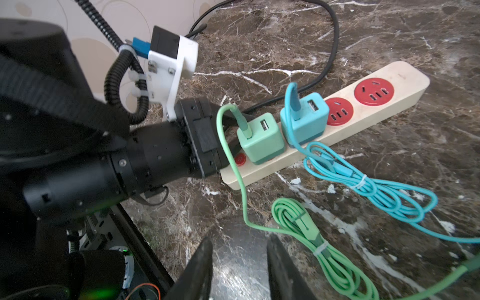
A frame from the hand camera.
1. Quick one: is the gripper right or left of the cream power strip in the frame?
(A) right
(B) left
(B)
2. The cream power strip doesn't move. Which way, right or left, does the green charger at (262, 140) need to travel in the image to reach it?
(A) right
(B) left
(A)
3. Is the gripper located right or left of the blue charger at (306, 122) in the camera view?
(A) right
(B) left
(B)
